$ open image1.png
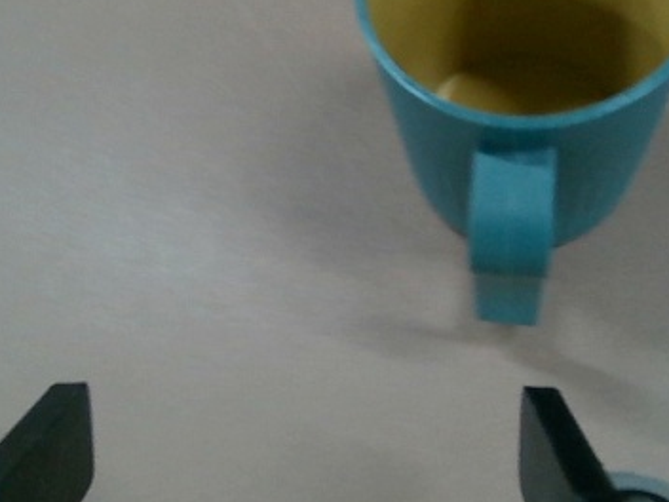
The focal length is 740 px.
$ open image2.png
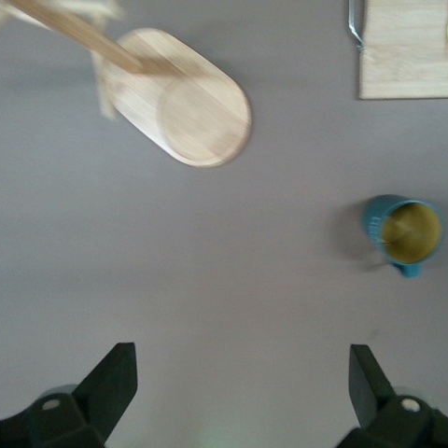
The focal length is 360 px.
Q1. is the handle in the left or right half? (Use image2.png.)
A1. left

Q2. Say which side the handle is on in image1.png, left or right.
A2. right

